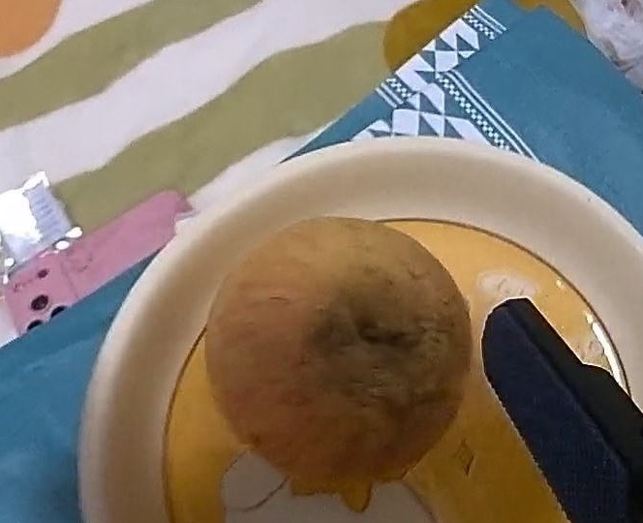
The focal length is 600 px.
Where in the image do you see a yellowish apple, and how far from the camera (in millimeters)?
(341,348), 136 millimeters

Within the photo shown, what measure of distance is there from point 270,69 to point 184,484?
36.5cm

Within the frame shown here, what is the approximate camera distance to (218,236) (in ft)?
0.602

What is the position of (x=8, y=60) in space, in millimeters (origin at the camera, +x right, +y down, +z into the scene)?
(-280, -172, 458)

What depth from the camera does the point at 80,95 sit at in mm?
457

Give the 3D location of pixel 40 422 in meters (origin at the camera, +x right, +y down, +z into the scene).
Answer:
(-0.094, 0.061, 0.187)

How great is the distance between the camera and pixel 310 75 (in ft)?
1.515

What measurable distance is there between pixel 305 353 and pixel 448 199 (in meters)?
0.100

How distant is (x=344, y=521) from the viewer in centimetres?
17.9

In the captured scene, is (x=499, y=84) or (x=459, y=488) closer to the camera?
(x=459, y=488)

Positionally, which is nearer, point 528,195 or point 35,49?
point 528,195

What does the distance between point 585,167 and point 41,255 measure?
0.352 m

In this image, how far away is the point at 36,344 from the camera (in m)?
0.203

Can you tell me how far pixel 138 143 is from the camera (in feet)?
1.458

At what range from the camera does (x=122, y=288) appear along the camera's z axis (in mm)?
222

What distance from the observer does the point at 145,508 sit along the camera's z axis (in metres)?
0.162

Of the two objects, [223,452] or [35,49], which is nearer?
[223,452]

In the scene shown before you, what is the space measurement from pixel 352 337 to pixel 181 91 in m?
0.378
